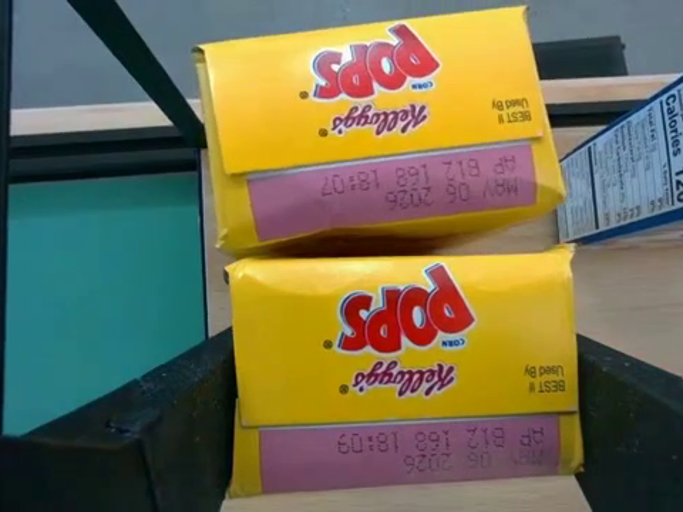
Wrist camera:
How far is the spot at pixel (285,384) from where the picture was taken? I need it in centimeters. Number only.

8.2

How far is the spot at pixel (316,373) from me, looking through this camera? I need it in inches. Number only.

3.2

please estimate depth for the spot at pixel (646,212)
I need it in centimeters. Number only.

14.8

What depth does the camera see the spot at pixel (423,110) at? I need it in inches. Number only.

3.5

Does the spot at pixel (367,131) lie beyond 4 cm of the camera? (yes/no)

Yes

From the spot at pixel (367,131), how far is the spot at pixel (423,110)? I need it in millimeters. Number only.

12

